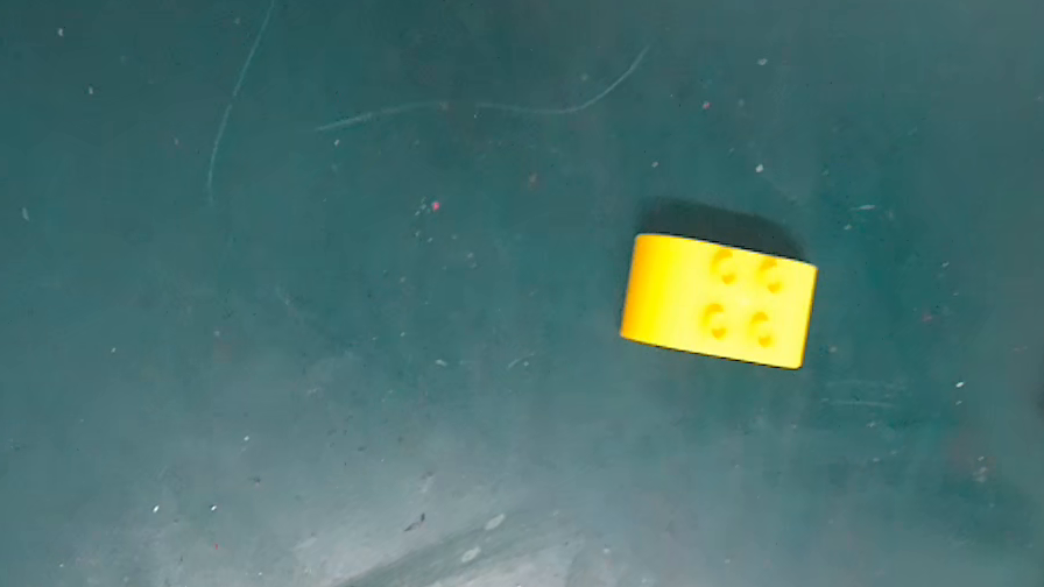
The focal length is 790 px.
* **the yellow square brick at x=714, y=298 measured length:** 0.06 m
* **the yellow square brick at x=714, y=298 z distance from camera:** 0.24 m
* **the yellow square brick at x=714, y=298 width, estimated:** 0.03 m
